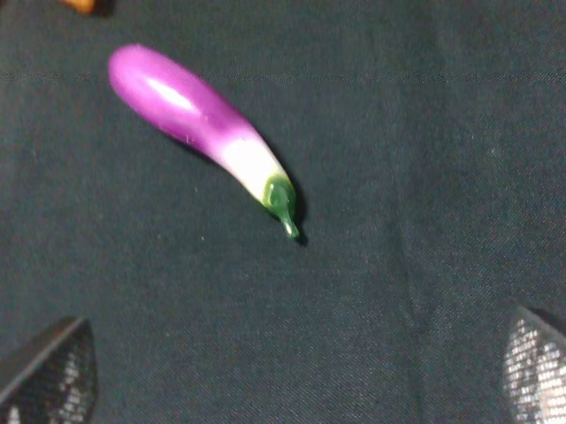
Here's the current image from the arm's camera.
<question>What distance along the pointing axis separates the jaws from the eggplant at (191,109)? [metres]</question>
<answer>0.272 m</answer>
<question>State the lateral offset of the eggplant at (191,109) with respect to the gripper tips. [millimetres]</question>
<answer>58 mm left</answer>
